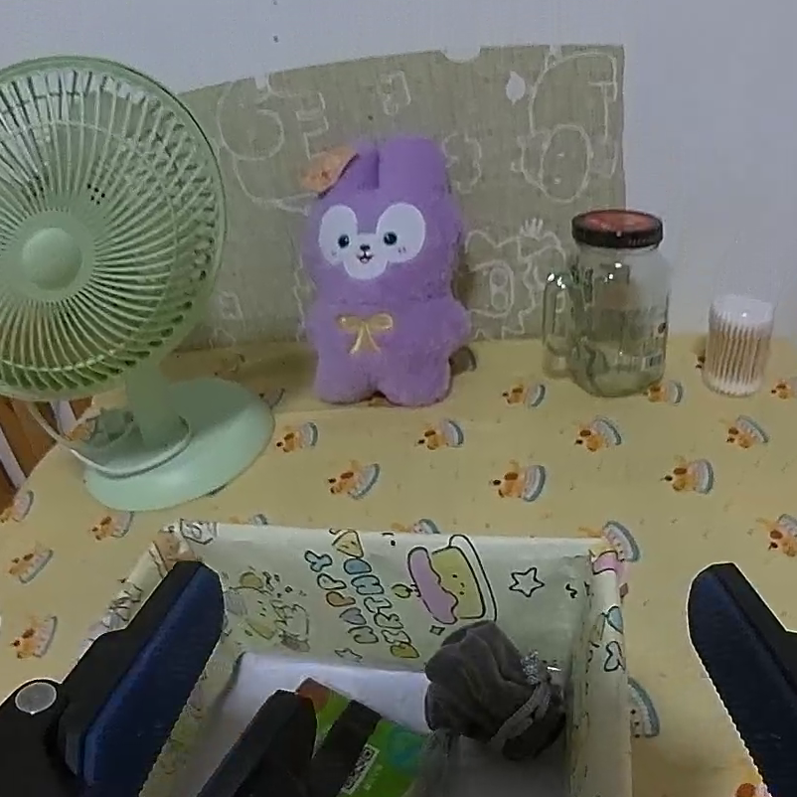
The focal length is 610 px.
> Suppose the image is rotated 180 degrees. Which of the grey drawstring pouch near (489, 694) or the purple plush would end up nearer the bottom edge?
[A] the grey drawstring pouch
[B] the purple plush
B
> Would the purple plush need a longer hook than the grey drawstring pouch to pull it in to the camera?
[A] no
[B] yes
B
